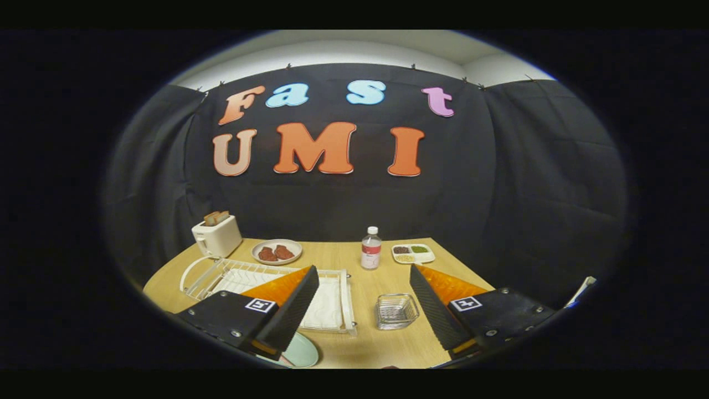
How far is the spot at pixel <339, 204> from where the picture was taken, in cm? about 79.3 centimetres
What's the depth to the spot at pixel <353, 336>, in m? about 0.290 metres
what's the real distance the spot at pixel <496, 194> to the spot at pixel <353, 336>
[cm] about 94.1 centimetres
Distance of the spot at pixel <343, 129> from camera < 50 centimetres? no
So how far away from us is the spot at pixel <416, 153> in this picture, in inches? about 29.6 inches
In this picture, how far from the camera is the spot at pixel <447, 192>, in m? about 0.802 metres
